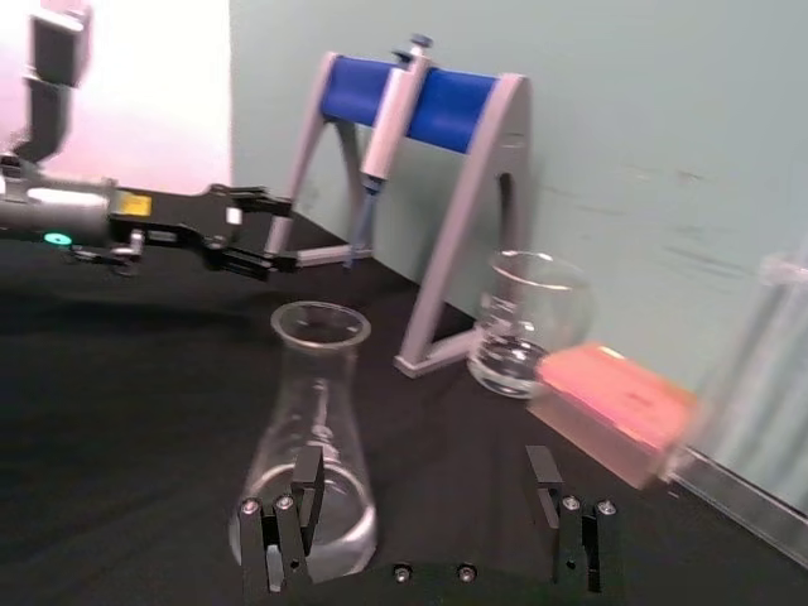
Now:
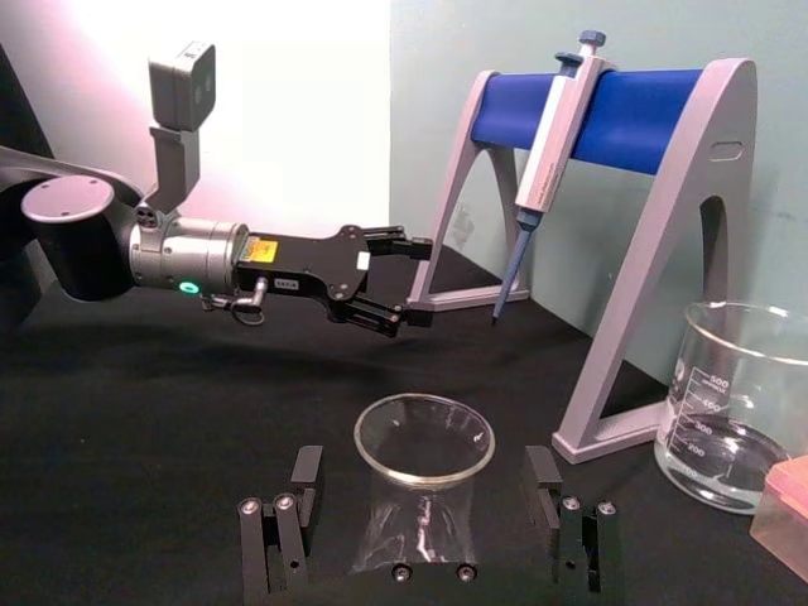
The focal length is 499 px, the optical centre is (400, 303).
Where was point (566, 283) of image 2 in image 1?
[401, 243]
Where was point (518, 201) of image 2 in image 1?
[365, 169]
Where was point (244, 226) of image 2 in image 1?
[111, 181]
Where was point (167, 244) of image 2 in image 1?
[32, 195]
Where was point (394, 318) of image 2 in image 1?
[266, 264]
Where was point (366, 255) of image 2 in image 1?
[235, 211]
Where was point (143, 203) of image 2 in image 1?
[6, 152]
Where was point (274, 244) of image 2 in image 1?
[147, 199]
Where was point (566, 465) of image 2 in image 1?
[407, 379]
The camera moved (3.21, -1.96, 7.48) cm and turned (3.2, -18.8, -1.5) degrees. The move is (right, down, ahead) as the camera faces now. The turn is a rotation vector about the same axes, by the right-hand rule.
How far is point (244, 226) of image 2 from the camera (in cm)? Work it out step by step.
Match in image 1: (111, 181)
Lens distortion: small
With the camera's turn undone = (111, 181) rotated by (-3.2, 18.8, 1.5) degrees = (305, 218)
Disparity in x = 305 − 244 = 61 px
Pixels from centre = 305 − 400 = -95 px
Depth = (focal length × move right − pixels from centre × move ahead) / disparity = (499 × 3.21 − (-95) × 7.48) / 61 = (1601.79 − (-710.6)) / 61 = 2312.39 / 61 = 37.9 cm
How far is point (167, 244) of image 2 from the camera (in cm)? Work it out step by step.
Match in image 1: (32, 195)
Lens distortion: small
With the camera's turn undone = (32, 195) rotated by (-3.2, 18.8, 1.5) degrees = (246, 232)
Disparity in x = 246 − 167 = 79 px
Pixels from centre = 246 − 400 = -154 px
Depth = (focal length × move right − pixels from centre × move ahead) / disparity = (499 × 3.21 − (-154) × 7.48) / 79 = (1601.79 − (-1151.92)) / 79 = 2753.71 / 79 = 34.9 cm
